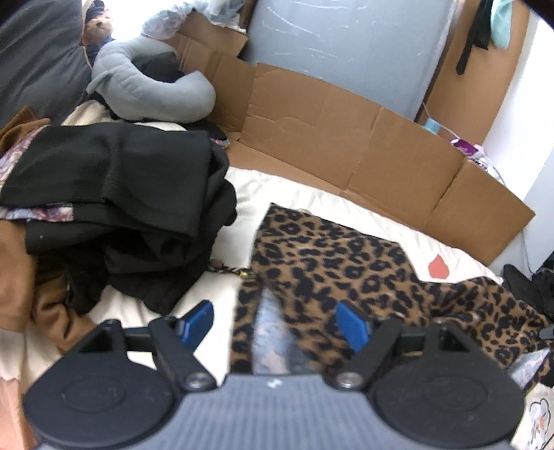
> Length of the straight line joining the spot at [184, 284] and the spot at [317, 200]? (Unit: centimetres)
29.5
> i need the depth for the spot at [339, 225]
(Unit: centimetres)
38.1
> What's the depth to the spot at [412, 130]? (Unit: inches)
13.7
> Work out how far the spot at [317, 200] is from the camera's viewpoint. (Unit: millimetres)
458
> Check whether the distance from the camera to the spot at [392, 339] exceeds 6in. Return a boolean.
False
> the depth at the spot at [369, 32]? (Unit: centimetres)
34.6
